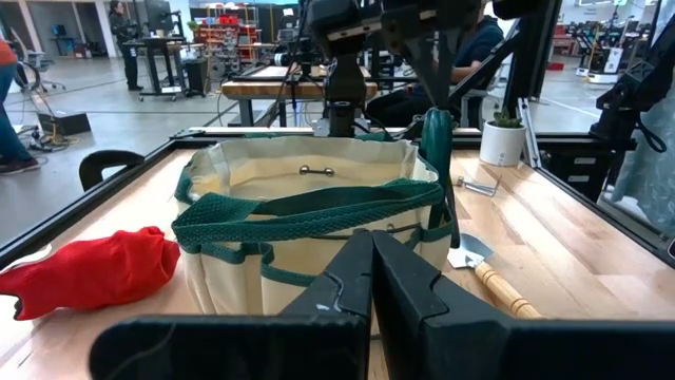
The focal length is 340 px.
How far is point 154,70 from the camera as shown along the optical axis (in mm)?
4201

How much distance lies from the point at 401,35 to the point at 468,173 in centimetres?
43.0

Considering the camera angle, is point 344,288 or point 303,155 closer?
point 344,288

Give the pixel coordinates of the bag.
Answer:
(316,190)

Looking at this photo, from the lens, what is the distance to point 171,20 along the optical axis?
4169 mm

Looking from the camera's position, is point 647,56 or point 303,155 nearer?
point 303,155

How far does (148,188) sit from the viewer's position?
58.0 centimetres

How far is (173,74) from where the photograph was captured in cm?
442.3

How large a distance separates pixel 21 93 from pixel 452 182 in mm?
4999

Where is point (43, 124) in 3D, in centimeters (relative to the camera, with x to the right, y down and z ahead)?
(-289.3, -67.4, 330.3)

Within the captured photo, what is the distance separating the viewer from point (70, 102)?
12.992ft

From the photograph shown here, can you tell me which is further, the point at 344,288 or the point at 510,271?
the point at 510,271

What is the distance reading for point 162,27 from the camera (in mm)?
4190

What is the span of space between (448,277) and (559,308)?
0.344ft

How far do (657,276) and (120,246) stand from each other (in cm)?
55.3

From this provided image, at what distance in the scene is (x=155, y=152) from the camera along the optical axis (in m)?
0.717

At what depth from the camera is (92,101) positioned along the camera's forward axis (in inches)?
162.37

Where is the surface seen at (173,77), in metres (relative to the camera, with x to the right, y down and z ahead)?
(-2.172, -1.507, 4.434)
